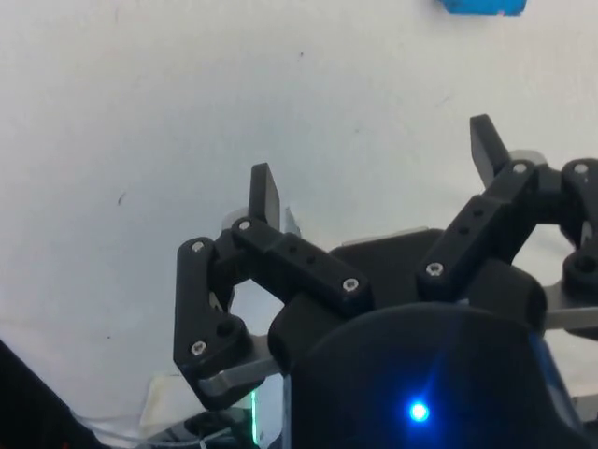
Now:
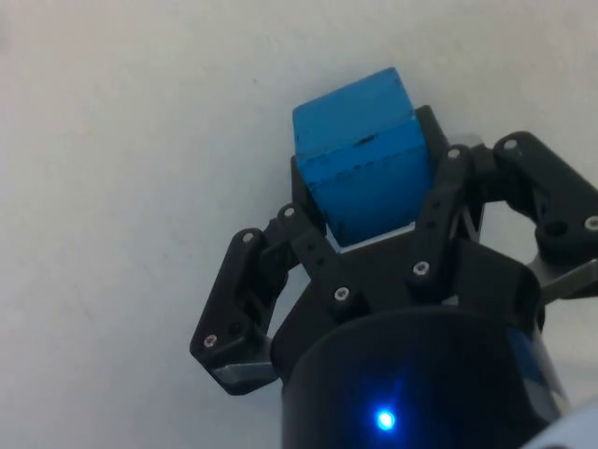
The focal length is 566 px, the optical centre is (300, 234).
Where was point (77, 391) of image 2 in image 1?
[63, 98]
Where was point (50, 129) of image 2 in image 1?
out of view
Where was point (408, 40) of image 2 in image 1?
out of view
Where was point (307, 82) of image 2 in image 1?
out of view
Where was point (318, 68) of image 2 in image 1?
out of view
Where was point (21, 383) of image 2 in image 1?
[8, 69]
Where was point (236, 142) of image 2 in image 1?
out of view
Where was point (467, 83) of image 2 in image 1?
out of view
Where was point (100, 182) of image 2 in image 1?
out of view
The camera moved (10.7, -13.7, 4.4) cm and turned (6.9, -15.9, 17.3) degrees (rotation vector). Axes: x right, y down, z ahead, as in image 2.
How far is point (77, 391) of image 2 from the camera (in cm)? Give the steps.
Match in image 1: (63, 98)
Lens distortion: small
Corrected for the turn = (63, 98) rotated by (-6.9, 15.9, -17.3) degrees = (216, 222)
Parallax in y = 222 - 391 = -169 px
Pixels from centre = 222 - 234 = -12 px
Depth = (focal length * move down - pixels from centre * move ahead) / parallax = (566 * (-13.7) - (-12) * 4.4) / (-169) = (-7754.2 - (-52.8)) / (-169) = -7701.4 / (-169) = 45.6 cm
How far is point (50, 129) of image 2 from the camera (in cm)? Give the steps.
Match in image 1: out of view, so can't triangulate
Depth by eye ~ 32.9 cm
